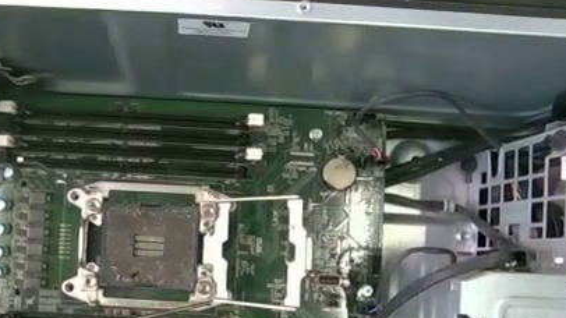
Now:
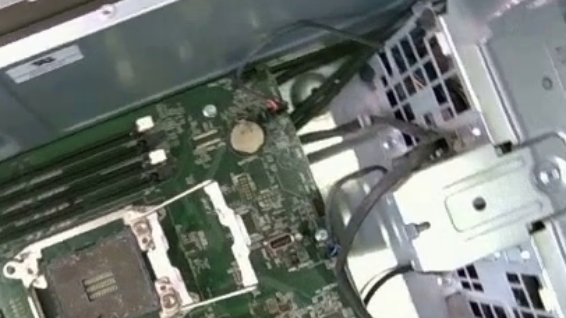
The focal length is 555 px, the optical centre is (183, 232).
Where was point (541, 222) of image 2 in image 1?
out of view
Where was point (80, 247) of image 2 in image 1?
[146, 203]
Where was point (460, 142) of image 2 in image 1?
[537, 264]
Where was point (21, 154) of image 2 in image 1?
[130, 97]
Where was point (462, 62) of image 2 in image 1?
out of view
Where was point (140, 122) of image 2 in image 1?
[251, 116]
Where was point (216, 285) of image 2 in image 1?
[253, 292]
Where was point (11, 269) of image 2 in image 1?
[76, 196]
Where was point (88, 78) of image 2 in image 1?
[235, 57]
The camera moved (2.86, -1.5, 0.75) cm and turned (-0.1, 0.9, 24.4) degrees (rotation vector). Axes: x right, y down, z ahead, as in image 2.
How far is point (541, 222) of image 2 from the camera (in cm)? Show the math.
Match in image 1: out of view, so can't triangulate
Estimated depth ≈ 25.7 cm
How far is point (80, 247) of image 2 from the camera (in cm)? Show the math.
Match in image 1: (146, 203)
Lens distortion: small
Without the rotation = (146, 203) rotated by (0.1, -0.9, -24.4) degrees = (129, 222)
Parallax in x = 129 - 80 = 49 px
Pixels from centre = 129 - 183 = -54 px
Depth = (focal length · move right - pixels from centre · move ahead) / parallax = (555 · 2.86 - (-54) · 0.75) / 49 = (1587.3 - (-40.5)) / 49 = 1627.8 / 49 = 33.2 cm
